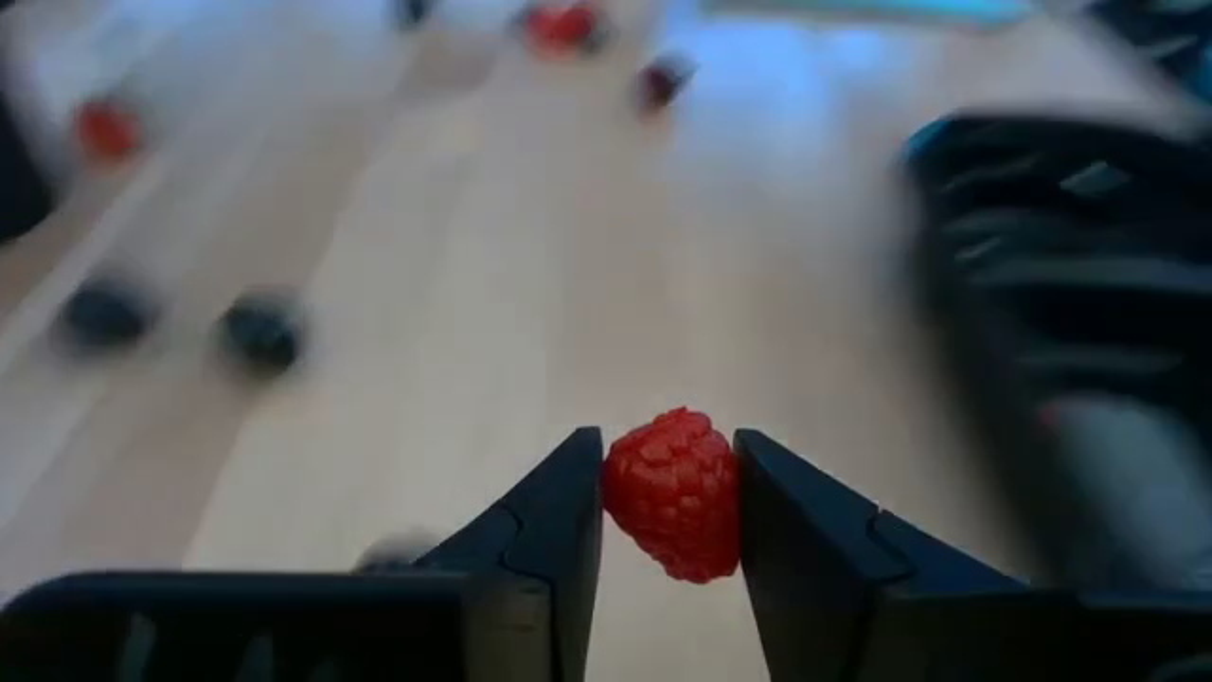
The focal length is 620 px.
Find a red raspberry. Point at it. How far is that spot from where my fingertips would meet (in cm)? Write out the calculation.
Where the fingertips would meet: pixel (668, 455), depth ≈ 11.0 cm
Red raspberry: pixel (671, 476), depth ≈ 9.2 cm
Ahead = object depth − fingertip depth = 9.2 − 11.0 = -1.8 cm
Right of the fingertips ≈ -0.1 cm
Down from the fingertips ≈ 0.0 cm
Distance = √(ahead² + right² + down²) = √((-1.8)² + (-0.1)² + 0.0²) = 1.8 cm
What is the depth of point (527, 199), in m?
0.268
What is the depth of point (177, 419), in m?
0.186
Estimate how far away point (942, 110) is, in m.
0.348
